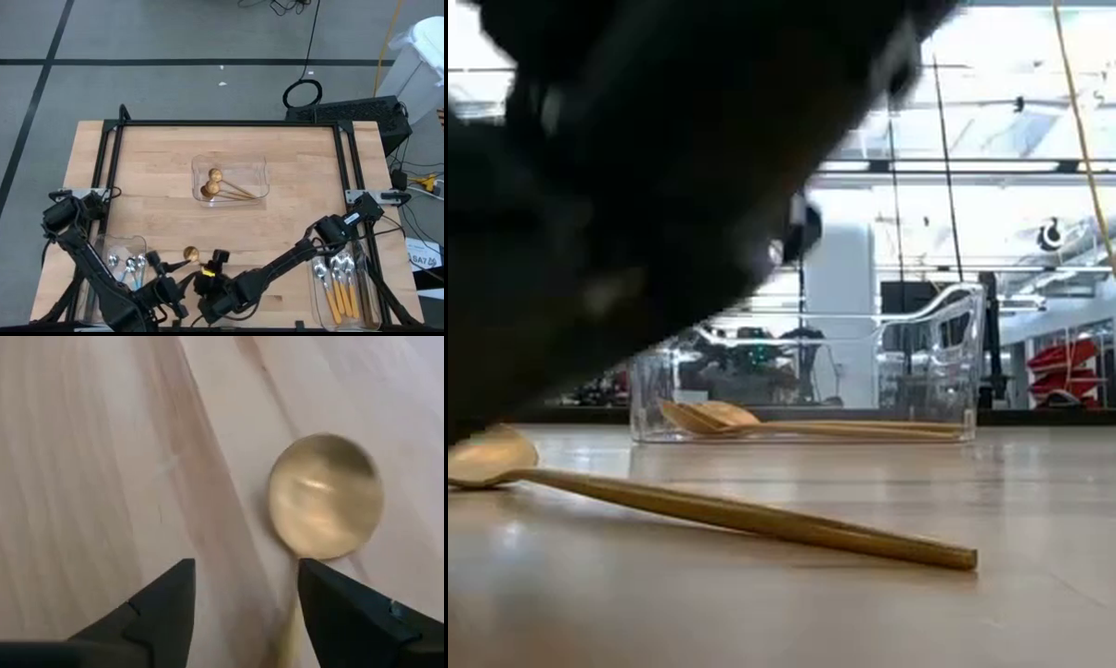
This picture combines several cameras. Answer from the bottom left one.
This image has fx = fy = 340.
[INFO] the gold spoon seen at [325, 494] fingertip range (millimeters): 54
